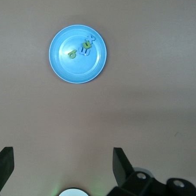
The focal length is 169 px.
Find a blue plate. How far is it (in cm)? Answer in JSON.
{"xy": [72, 69], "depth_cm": 61.3}
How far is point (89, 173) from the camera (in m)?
0.68
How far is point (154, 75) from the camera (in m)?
0.60
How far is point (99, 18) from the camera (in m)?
0.58
